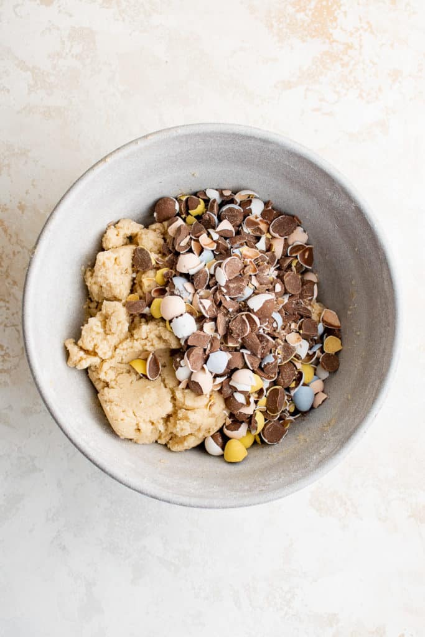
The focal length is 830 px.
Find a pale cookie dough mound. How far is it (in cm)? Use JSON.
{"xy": [134, 350], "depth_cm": 54.2}
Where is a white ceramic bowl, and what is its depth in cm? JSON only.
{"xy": [338, 290], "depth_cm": 58.1}
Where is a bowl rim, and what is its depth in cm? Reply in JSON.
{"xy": [385, 377], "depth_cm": 52.8}
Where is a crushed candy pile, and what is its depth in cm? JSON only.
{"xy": [240, 313], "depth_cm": 54.3}
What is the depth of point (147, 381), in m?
0.544
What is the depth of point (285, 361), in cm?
55.3
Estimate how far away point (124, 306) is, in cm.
54.7
